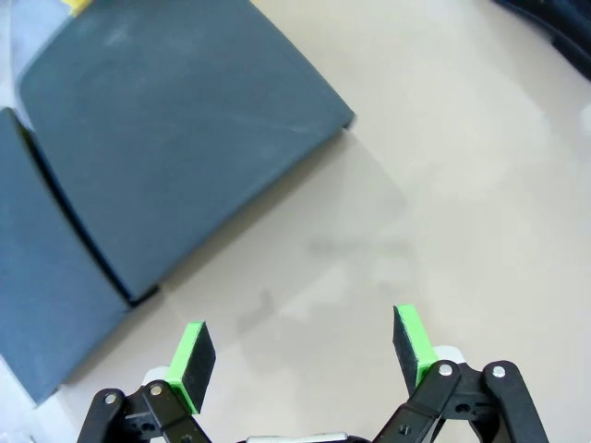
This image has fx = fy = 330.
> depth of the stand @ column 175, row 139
220 mm.
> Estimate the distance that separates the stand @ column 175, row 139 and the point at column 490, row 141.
256 mm.
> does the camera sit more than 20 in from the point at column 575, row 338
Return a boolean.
False
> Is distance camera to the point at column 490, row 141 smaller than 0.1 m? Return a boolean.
False
